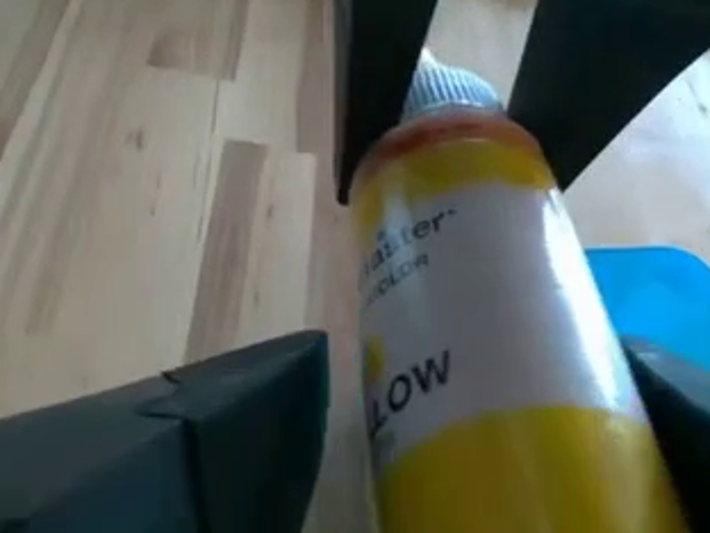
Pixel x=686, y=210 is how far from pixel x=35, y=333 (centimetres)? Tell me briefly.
Straight line: 32.9 centimetres.
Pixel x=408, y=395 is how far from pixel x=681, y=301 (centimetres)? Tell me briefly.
Straight line: 22.6 centimetres.
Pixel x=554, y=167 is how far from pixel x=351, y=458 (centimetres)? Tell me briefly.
Straight line: 17.6 centimetres.
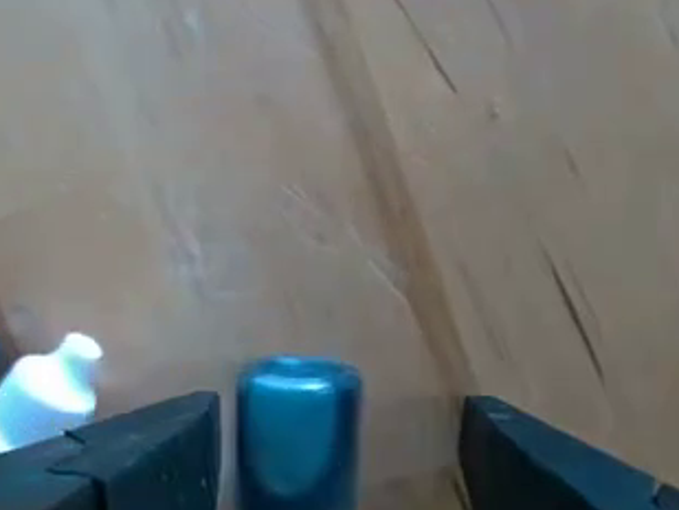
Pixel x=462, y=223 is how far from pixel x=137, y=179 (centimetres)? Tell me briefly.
Straight line: 5.4 centimetres.
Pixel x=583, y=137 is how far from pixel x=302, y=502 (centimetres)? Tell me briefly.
Straight line: 6.7 centimetres.
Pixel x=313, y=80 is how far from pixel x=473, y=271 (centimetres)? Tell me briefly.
Straight line: 3.9 centimetres.
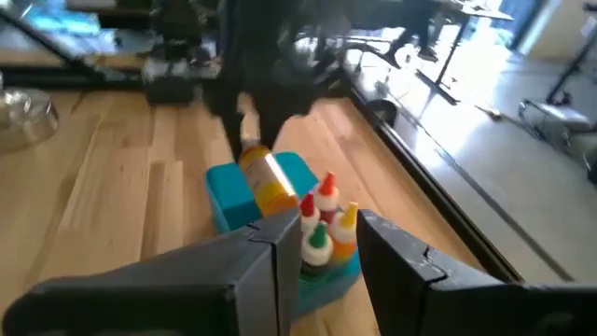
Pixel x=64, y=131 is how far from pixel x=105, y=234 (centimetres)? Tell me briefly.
Straight line: 23.1 centimetres.
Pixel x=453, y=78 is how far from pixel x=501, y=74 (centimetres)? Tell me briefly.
Straight line: 91.3 centimetres.
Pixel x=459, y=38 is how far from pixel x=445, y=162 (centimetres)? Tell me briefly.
Straight line: 150.5 centimetres.
